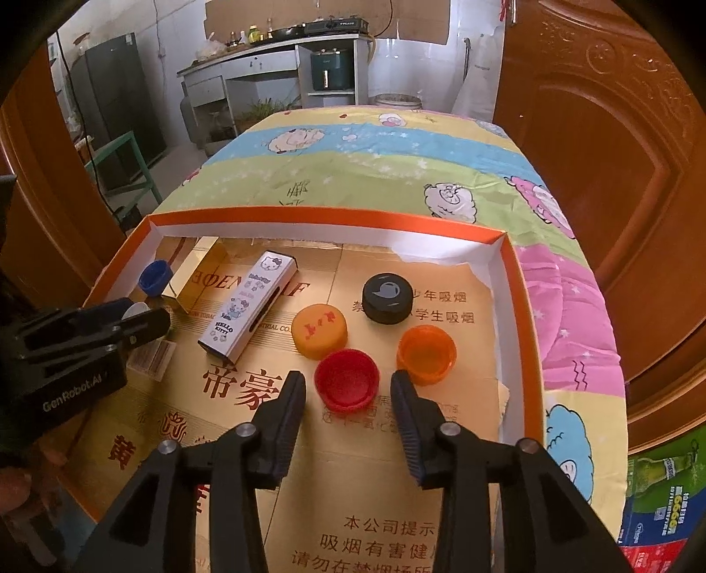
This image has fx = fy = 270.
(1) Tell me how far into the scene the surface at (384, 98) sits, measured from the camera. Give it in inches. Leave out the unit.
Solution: 51.2
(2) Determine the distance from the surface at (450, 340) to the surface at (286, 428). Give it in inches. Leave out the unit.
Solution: 3.6
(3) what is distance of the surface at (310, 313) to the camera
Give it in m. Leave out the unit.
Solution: 0.144
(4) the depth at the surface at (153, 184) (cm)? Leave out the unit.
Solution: 113.0
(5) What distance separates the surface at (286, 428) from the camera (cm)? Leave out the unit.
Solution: 8.3
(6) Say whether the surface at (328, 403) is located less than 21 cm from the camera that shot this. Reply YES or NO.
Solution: YES
